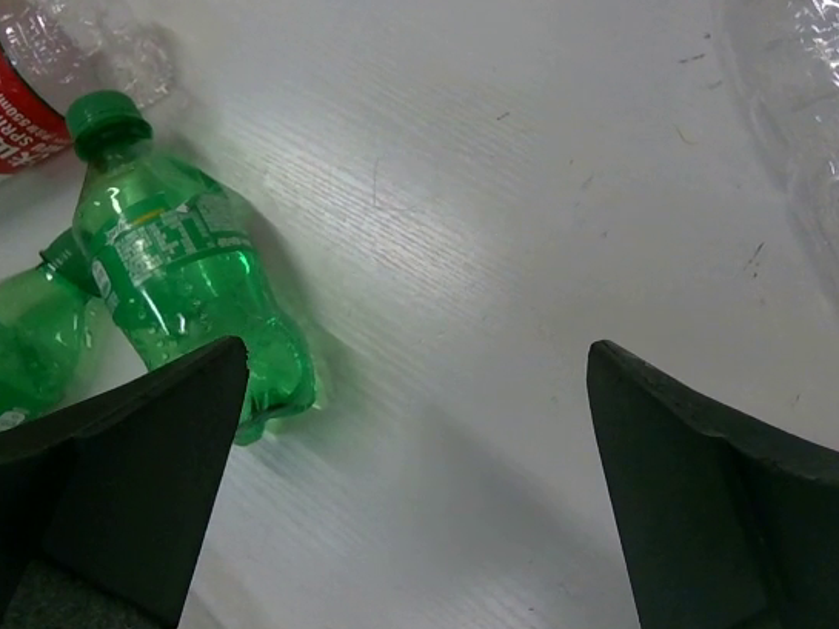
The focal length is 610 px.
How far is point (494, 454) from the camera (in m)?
0.24
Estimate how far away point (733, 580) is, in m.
0.07
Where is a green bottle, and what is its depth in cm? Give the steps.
Location: (179, 272)
Edges: (106, 301), (244, 229)
Span in pixels = sqrt((244 - 106)**2 + (301 - 229)**2) = 156 px
Real span ~ 5.7 cm
Depth = focal length * real span / span in pixels = 610 * 5.7 / 156 = 22.3 cm
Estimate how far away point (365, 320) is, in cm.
26.0
